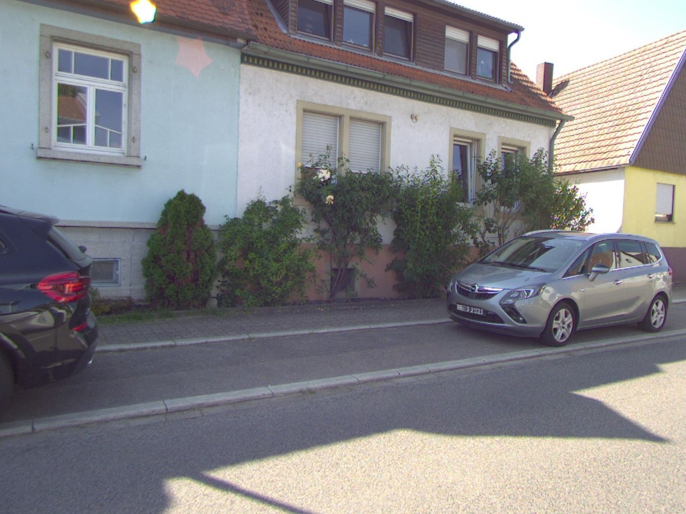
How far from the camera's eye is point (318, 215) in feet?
31.6

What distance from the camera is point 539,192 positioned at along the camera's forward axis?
1146cm

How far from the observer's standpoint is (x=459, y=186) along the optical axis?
1283 cm

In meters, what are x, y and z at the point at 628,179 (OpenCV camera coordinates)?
(8.85, -2.34, 15.77)

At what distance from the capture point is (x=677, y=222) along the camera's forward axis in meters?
17.5

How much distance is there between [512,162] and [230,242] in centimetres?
710

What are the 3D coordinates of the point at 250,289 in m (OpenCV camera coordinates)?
(-1.68, 0.57, 9.09)

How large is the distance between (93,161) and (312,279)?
4396mm

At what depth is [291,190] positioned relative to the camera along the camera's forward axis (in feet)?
31.8

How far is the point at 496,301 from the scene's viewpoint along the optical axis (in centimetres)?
722

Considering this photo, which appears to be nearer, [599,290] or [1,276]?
[1,276]

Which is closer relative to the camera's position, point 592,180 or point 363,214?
point 363,214

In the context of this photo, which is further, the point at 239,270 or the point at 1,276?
the point at 239,270

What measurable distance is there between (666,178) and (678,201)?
1.04 meters

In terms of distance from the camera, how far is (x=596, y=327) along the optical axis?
854 cm

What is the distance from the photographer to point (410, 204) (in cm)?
1058

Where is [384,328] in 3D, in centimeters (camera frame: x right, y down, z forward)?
(62, 105, 770)

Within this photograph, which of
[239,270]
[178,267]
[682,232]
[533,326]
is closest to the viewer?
[533,326]

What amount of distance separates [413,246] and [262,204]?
3.20m

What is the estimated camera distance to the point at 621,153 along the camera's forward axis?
15.5 m

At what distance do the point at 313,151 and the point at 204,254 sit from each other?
320 centimetres

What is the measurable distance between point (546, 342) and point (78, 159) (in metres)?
7.59

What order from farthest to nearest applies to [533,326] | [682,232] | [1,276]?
[682,232] → [533,326] → [1,276]
